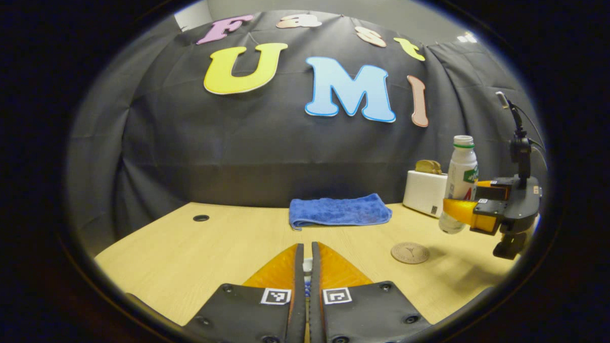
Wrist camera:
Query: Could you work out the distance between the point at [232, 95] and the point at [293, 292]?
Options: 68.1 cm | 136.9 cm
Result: 68.1 cm
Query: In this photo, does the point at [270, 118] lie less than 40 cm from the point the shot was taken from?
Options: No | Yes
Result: No
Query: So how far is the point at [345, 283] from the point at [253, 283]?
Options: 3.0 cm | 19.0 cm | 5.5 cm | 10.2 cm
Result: 5.5 cm
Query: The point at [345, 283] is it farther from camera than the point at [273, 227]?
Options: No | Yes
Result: No
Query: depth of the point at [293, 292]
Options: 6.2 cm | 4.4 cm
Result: 6.2 cm
